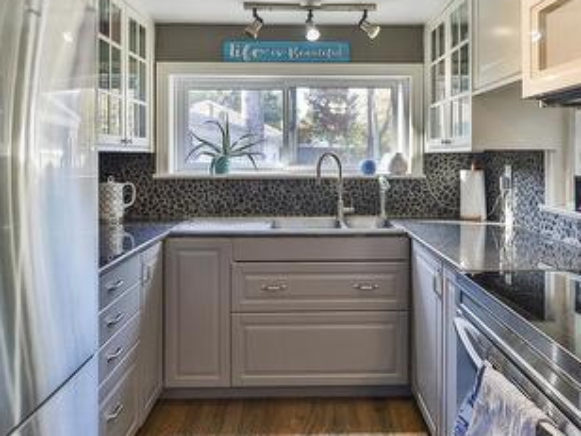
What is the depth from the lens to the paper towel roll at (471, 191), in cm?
347.9
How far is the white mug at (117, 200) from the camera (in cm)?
315.2
